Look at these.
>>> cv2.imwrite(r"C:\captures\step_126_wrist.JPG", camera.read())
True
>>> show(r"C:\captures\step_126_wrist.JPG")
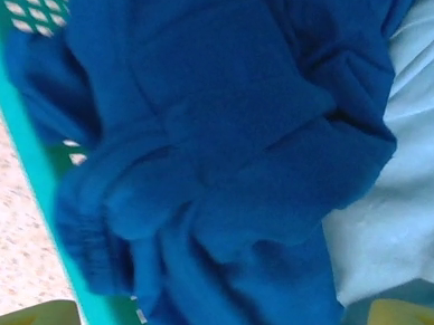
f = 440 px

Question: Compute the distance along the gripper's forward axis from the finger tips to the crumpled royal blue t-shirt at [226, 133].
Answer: I'd say 0.049m.

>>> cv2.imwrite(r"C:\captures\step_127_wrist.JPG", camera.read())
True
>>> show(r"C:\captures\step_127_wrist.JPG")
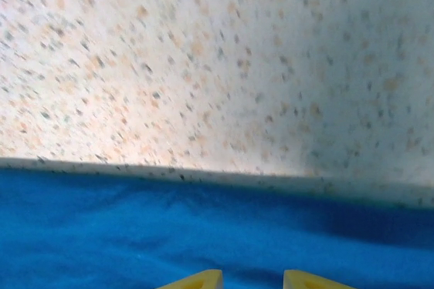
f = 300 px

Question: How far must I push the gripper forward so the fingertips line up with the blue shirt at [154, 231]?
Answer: The blue shirt at [154, 231] is 0.042m ahead.

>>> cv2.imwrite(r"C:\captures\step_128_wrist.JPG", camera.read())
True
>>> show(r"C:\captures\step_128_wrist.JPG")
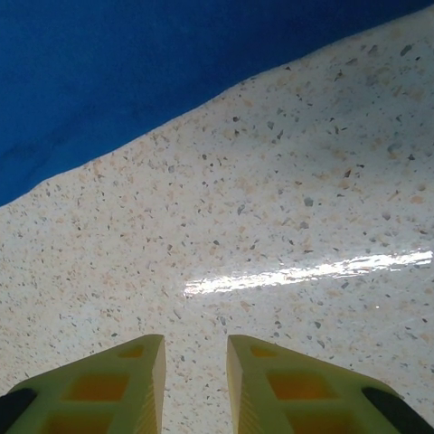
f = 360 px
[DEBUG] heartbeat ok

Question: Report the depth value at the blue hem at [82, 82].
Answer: The blue hem at [82, 82] sits about 0.163m away.

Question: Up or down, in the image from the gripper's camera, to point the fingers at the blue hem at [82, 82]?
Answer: That's a move up.

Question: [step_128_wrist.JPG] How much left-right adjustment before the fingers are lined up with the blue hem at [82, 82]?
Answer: Around 0.052m to the left.

